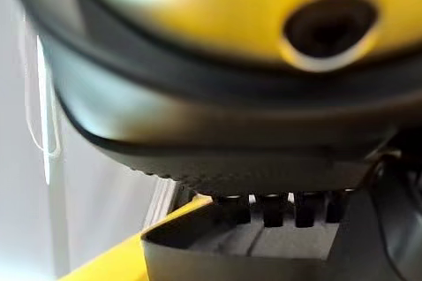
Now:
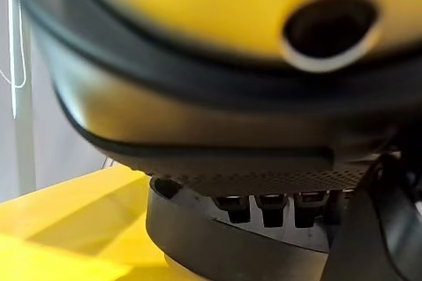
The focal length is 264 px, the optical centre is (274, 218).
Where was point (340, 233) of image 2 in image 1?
on the gripper
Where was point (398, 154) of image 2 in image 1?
on the gripper
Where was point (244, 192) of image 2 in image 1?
on the gripper
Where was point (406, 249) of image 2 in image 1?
on the gripper
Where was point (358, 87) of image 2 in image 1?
on the gripper
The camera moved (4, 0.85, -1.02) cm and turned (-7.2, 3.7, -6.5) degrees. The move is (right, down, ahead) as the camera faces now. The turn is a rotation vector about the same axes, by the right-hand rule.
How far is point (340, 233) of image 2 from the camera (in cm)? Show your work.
Same point in image 1: it moves with the camera, so can't triangulate
Depth by eye ≈ 7.1 cm
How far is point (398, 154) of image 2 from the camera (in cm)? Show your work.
Same point in image 1: it moves with the camera, so can't triangulate
Depth by eye ≈ 5.9 cm
